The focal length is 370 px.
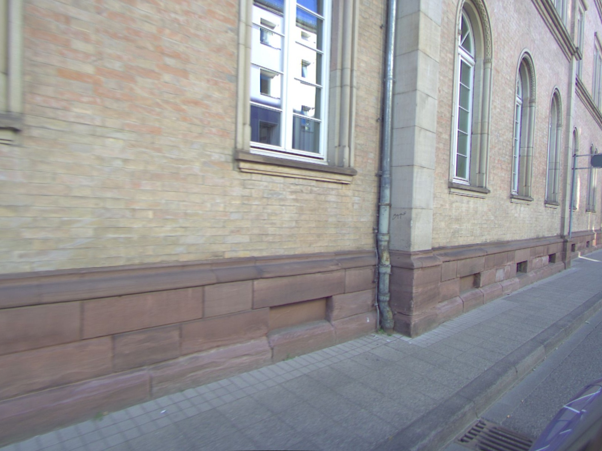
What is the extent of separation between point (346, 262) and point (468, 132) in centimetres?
376

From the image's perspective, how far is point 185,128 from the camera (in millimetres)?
2811

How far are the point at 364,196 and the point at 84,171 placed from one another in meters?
2.94

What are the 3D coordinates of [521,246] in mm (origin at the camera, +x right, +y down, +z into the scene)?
(4264, 395, 7588)

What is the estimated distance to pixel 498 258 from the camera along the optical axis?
6600 mm

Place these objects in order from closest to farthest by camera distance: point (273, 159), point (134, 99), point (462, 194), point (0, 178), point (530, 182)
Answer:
1. point (0, 178)
2. point (134, 99)
3. point (273, 159)
4. point (462, 194)
5. point (530, 182)

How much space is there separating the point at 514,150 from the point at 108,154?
7.30 m

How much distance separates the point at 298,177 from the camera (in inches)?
143

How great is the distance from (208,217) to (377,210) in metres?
2.29

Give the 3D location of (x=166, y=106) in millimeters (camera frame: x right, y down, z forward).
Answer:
(-1003, -853, 2711)

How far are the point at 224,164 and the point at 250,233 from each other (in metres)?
0.62

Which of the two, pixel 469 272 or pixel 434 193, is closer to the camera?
pixel 434 193

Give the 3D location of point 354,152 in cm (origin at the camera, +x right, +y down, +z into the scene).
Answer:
(59, -79, 419)

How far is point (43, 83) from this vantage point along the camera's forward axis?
84.8 inches

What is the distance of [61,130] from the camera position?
224 centimetres

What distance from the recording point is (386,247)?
14.6 ft

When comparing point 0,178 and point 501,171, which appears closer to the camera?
point 0,178

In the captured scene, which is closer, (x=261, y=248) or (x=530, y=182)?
(x=261, y=248)

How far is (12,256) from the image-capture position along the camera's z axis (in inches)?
81.8

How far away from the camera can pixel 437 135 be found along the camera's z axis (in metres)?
4.93

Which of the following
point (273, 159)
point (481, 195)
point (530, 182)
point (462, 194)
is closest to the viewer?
point (273, 159)

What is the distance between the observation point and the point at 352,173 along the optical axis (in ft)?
13.7

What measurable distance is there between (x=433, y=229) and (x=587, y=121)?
14.1 metres
